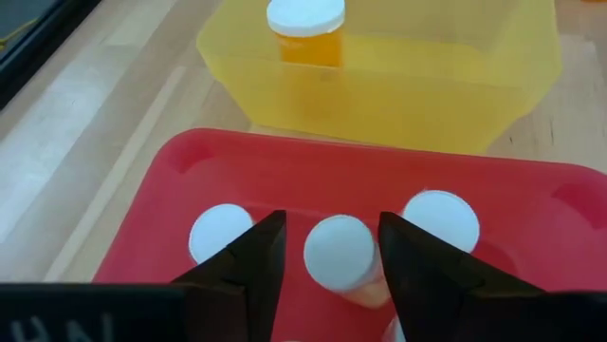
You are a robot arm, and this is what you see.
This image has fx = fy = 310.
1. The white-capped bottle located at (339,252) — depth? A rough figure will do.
It's roughly 107 millimetres from the lens.
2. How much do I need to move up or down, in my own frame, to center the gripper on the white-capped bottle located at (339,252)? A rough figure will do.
Should be 7 millimetres down.
